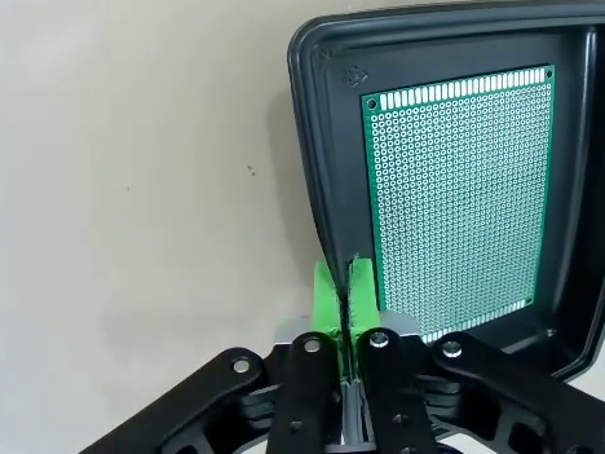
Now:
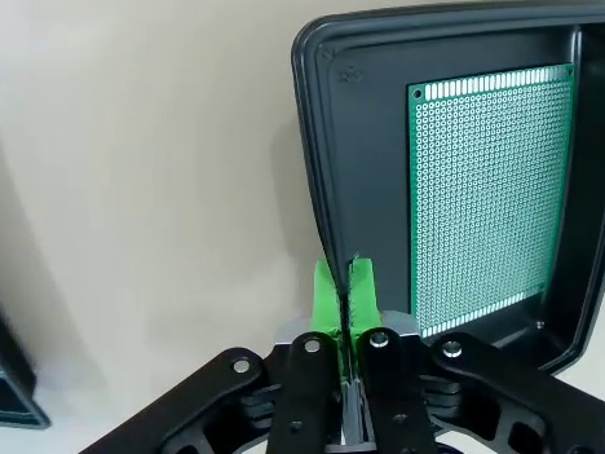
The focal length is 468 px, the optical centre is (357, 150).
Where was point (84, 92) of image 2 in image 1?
out of view
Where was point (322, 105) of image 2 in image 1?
moved
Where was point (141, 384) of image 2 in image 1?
out of view
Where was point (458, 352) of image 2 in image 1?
on the gripper
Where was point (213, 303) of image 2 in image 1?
out of view
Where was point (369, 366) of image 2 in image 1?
on the gripper
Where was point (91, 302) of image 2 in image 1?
out of view
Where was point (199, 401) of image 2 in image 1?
on the gripper
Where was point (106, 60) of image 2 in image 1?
out of view
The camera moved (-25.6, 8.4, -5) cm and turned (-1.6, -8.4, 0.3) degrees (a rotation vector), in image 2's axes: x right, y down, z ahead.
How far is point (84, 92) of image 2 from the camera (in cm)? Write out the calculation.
Match in image 1: out of view, so can't triangulate
Depth by eye ≈ 15.0 cm
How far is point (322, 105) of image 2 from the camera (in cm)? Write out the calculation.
Match in image 1: it moved, so can't triangulate
Depth by eye ≈ 11.6 cm
